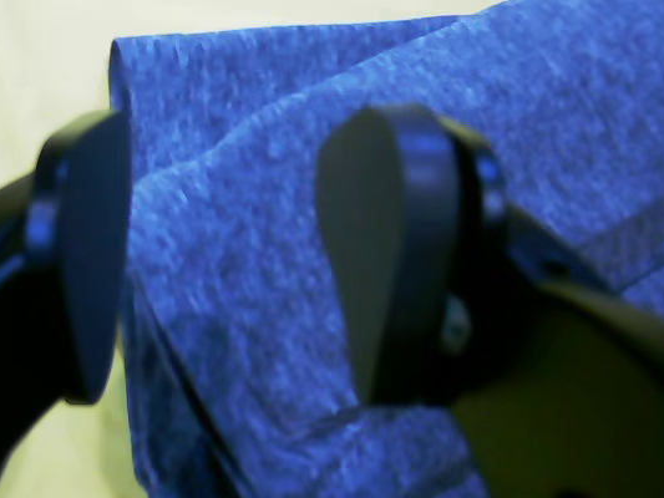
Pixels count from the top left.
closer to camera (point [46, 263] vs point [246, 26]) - Point [46, 263]
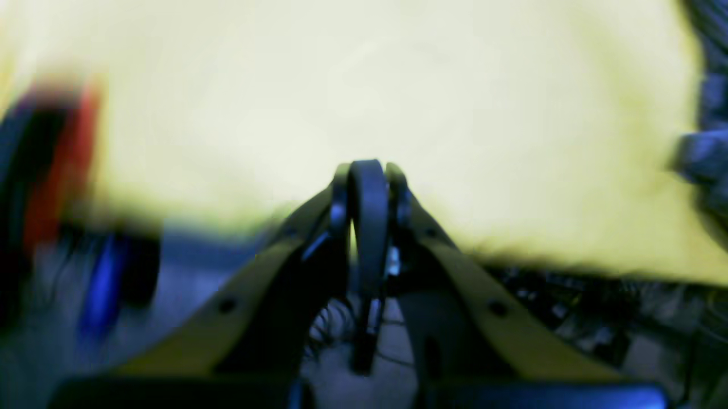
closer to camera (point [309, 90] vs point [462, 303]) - Point [462, 303]
